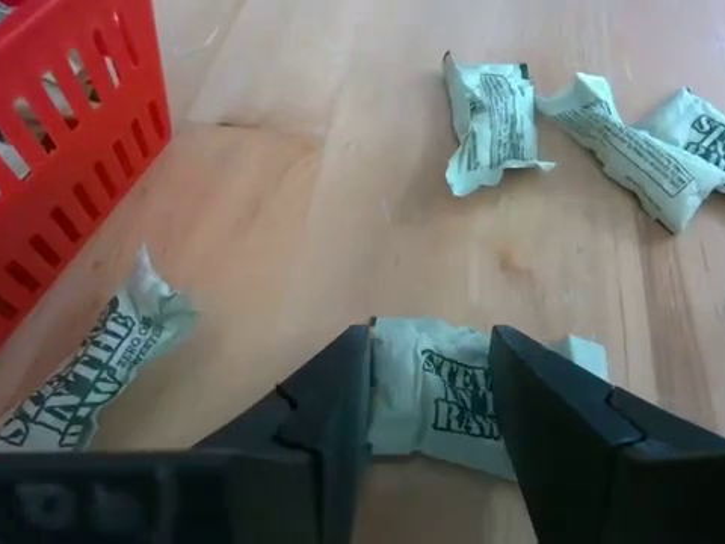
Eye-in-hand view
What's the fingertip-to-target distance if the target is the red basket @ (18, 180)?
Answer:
90 millimeters.
